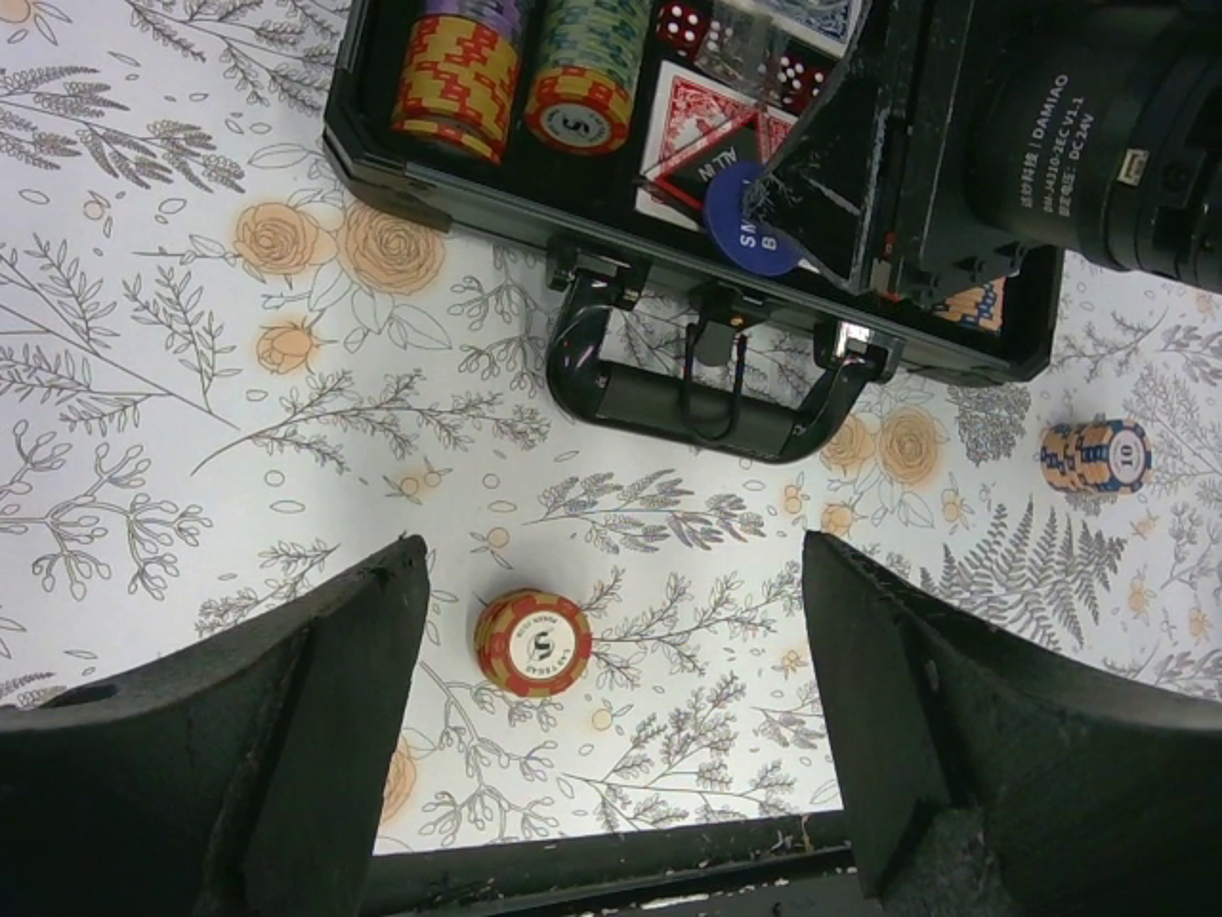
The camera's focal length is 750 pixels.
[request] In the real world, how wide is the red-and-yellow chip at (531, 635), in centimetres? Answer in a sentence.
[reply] Side to side, the width of the red-and-yellow chip at (531, 635) is about 4.4cm.
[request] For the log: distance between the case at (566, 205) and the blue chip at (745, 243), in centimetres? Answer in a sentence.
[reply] The blue chip at (745, 243) lies at a distance from the case at (566, 205) of about 7.4cm.
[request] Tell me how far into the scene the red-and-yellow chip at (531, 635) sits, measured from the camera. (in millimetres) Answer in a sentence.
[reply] Along the camera's viewing axis, the red-and-yellow chip at (531, 635) is 284mm out.
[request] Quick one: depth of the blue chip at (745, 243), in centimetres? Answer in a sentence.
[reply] The blue chip at (745, 243) has a depth from the camera of 29.2cm.
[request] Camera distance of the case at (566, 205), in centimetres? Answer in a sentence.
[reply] Seen from the camera, the case at (566, 205) lies at a depth of 26.3cm.
